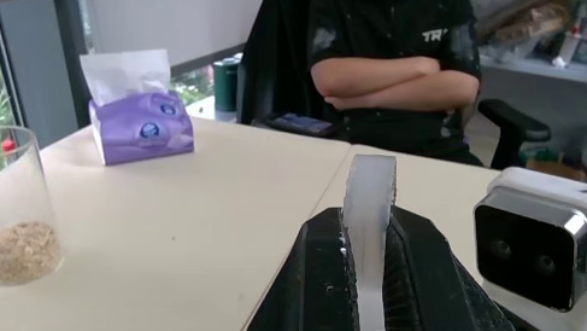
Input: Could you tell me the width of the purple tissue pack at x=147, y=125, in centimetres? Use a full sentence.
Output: The physical width of the purple tissue pack at x=147, y=125 comes out to 8.2 cm.
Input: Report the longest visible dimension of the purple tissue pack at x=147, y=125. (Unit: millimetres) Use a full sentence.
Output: The longest measurement of the purple tissue pack at x=147, y=125 is around 118 mm.
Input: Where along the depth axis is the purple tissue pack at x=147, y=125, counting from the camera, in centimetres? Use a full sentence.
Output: The purple tissue pack at x=147, y=125 is at a depth of 60.1 cm.
